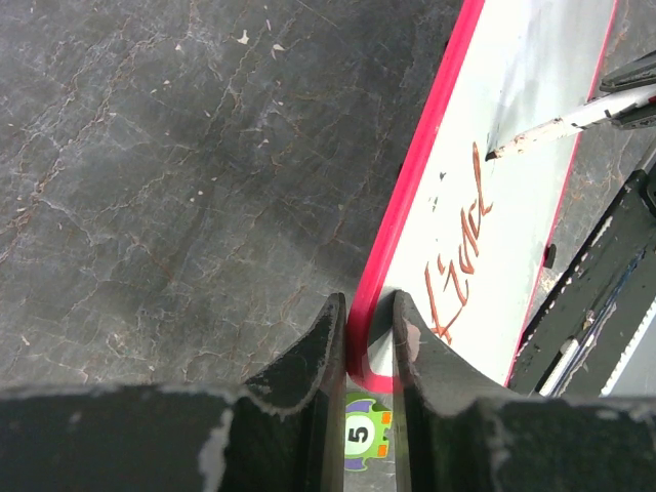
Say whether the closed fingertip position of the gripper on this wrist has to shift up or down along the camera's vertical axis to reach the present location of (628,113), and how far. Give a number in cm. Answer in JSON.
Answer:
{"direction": "up", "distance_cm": 7.2}

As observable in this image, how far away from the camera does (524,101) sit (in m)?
0.212

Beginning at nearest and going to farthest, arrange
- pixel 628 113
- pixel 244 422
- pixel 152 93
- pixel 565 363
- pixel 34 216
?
pixel 244 422
pixel 628 113
pixel 34 216
pixel 152 93
pixel 565 363

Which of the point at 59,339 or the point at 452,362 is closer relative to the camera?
the point at 452,362

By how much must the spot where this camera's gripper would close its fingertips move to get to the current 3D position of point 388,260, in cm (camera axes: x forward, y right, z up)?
(-1.6, 0.4, 1.5)

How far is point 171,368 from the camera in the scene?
0.310 metres

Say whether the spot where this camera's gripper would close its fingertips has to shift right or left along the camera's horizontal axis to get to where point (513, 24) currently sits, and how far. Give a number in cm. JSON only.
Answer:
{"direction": "right", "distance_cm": 6.1}

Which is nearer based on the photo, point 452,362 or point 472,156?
point 452,362

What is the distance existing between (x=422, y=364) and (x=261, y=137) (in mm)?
275

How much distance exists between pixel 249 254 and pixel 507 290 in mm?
183

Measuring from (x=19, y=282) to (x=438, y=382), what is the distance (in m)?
0.291

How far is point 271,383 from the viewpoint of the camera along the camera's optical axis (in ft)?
0.259

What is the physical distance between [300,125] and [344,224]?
8.3 centimetres

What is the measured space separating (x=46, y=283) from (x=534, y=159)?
310 mm

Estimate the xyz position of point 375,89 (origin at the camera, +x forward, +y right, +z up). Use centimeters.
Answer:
(36.3, 4.0, 12.9)

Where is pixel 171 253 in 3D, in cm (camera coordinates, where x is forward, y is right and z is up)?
(31.2, -10.5, -0.5)

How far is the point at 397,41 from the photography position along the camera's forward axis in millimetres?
371

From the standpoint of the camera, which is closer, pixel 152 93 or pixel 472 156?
pixel 472 156

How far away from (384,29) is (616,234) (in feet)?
1.070

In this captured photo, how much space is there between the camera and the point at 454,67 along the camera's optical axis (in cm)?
14.0

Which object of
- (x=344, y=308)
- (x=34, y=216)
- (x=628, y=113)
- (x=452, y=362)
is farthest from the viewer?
(x=34, y=216)

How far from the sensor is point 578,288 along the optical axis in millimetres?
431

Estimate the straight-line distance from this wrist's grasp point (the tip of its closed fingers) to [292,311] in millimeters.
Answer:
195

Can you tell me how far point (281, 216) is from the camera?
1.103 feet

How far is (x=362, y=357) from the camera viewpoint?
130 mm

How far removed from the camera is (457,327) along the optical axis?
20.8cm

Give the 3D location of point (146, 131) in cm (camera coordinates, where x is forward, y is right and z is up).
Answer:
(30.9, -12.0, 7.6)
